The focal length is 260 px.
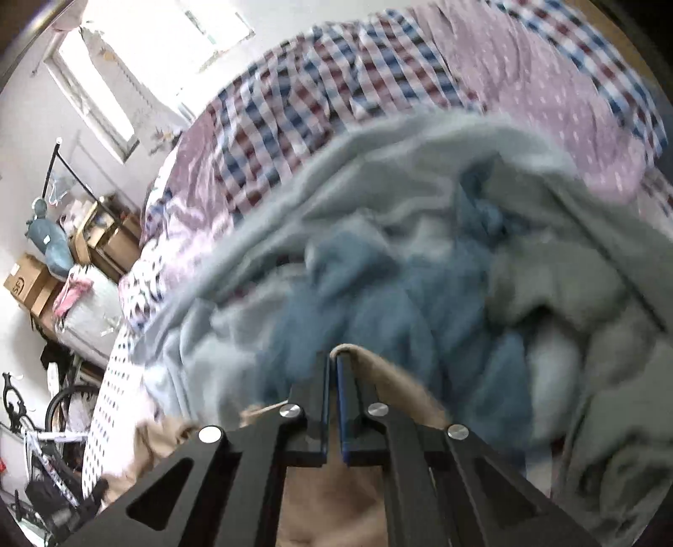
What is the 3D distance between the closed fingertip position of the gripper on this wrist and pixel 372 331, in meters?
0.06

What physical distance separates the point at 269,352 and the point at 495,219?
27.0cm

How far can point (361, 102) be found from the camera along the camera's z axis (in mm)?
384

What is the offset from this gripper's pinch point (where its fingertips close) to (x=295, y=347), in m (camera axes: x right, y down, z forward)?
(-0.031, 0.008, 0.074)

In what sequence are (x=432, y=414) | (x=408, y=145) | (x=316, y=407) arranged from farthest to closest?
1. (x=408, y=145)
2. (x=432, y=414)
3. (x=316, y=407)

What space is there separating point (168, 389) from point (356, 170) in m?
0.45

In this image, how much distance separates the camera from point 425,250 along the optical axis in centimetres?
27.5

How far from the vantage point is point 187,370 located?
0.34 meters

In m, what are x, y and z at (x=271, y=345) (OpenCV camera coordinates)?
(-0.058, 0.051, 0.241)

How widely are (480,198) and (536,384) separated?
0.699 ft

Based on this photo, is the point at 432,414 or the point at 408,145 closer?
the point at 432,414

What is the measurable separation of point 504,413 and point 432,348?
7.1 centimetres

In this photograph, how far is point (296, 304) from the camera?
0.27 metres

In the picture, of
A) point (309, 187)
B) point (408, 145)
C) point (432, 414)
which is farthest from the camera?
point (309, 187)

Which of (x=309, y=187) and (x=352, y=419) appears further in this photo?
(x=309, y=187)

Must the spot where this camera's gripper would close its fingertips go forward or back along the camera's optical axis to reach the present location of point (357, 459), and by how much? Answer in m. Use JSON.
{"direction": "back", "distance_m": 0.065}

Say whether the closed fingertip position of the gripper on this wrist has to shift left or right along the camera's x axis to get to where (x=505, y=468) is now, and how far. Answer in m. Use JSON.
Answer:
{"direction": "right", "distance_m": 0.045}

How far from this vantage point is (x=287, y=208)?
0.38m

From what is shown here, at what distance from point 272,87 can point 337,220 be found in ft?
1.20

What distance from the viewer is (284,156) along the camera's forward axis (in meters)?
0.43

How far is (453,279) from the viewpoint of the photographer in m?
0.20

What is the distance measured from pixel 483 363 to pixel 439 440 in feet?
0.40

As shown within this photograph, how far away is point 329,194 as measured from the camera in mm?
344

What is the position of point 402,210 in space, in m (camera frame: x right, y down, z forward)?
(0.088, -0.103, 0.304)

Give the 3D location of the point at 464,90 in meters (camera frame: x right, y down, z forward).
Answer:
(0.246, -0.376, 0.323)

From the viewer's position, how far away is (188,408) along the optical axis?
299 millimetres

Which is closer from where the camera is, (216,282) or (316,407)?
(316,407)
